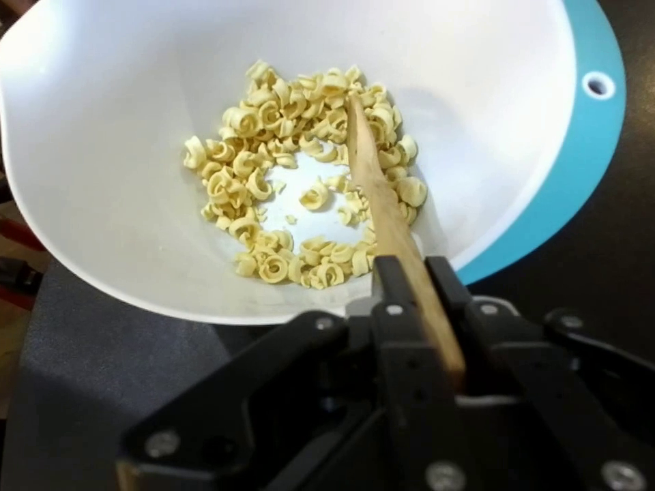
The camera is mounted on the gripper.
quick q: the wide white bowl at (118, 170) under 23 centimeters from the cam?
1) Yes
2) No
2
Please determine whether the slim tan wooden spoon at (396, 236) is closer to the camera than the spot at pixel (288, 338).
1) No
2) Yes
1
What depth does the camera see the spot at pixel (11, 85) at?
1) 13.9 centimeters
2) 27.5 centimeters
2
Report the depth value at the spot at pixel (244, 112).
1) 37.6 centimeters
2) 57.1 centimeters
1
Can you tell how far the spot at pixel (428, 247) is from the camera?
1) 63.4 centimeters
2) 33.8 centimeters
2
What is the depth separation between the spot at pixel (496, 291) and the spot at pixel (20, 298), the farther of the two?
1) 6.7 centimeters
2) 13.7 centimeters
2
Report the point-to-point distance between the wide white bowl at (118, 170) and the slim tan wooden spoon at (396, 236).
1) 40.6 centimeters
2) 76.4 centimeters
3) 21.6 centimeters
3
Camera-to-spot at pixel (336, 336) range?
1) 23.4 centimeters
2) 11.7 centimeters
2
